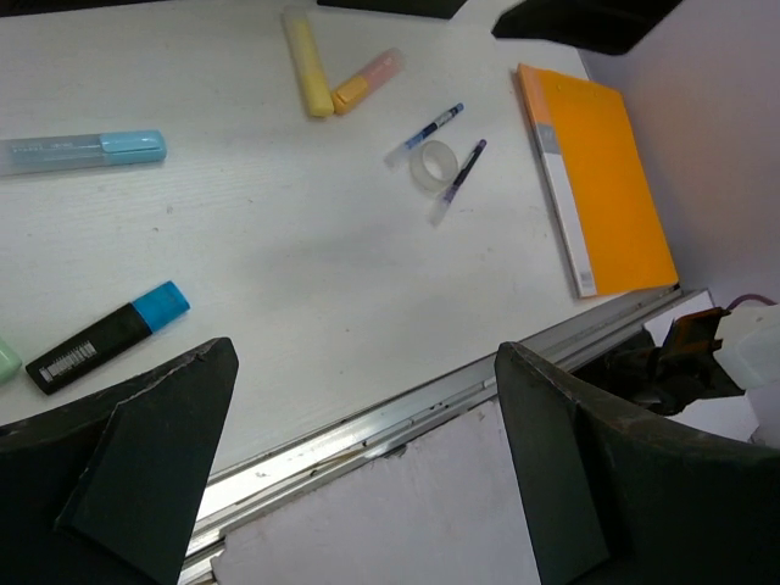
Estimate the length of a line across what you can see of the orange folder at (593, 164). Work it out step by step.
True span ~ 31.7 cm
Opposite edges: (568, 75), (629, 291)
Span in pixels = sqrt((629 - 568)**2 + (291 - 75)**2) = 224 px
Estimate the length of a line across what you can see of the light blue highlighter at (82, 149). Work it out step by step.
True span ~ 2.3 cm
Opposite edges: (81, 135), (84, 168)
Span in pixels = sqrt((84 - 81)**2 + (168 - 135)**2) = 33 px
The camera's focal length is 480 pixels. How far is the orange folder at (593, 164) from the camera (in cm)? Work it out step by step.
Depth = focal length * true span / span in pixels = 480 * 31.7 / 224 = 67.9 cm
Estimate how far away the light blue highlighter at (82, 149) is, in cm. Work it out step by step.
Depth = focal length * true span / span in pixels = 480 * 2.3 / 33 = 33.5 cm
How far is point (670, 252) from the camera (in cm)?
76.7
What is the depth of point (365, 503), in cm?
39.6
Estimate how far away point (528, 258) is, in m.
0.564
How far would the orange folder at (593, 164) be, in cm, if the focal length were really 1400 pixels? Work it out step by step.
Depth = focal length * true span / span in pixels = 1400 * 31.7 / 224 = 198.1 cm
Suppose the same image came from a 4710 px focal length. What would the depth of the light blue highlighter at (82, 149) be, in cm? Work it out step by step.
Depth = focal length * true span / span in pixels = 4710 * 2.3 / 33 = 328.3 cm
